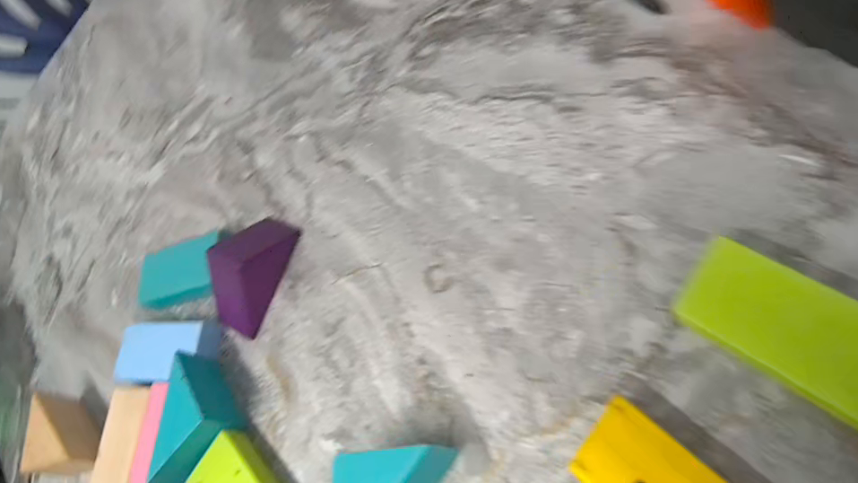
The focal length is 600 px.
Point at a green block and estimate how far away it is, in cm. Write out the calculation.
Pixel: (805, 333)
Endpoints: (774, 376), (825, 287)
Size in the image = √((825 - 774)² + (376 - 287)²) = 103 px
Physical size ≈ 3.0 cm
Depth = focal length × physical size / size in the image = 600 × 3.0 / 103 = 17.5 cm
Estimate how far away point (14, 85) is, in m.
0.588
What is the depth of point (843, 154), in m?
0.209
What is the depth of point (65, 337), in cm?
37.8
